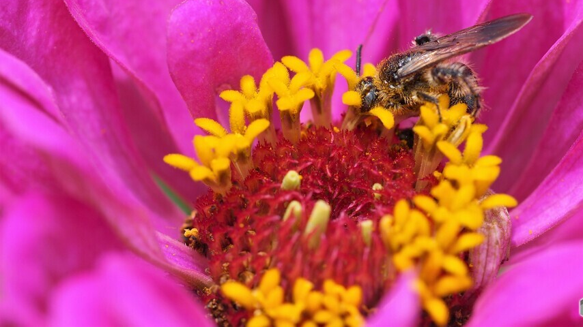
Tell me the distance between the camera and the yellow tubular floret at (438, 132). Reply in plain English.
In camera coordinates, the yellow tubular floret at (438, 132) has a depth of 7.7 cm.
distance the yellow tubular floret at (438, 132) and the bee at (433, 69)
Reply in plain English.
The bee at (433, 69) lies at a distance from the yellow tubular floret at (438, 132) of about 0.4 cm.
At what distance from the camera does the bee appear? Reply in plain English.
Seen from the camera, the bee lies at a depth of 7.7 cm.
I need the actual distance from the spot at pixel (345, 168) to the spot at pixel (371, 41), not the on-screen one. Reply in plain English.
The real-world distance between the spot at pixel (345, 168) and the spot at pixel (371, 41) is approximately 1.4 cm.
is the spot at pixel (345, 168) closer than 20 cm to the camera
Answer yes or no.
yes
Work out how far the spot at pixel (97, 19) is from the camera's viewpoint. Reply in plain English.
The camera sees the spot at pixel (97, 19) at a depth of 8.1 cm.
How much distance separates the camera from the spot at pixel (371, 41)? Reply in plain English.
The spot at pixel (371, 41) sits 9.0 cm from the camera.
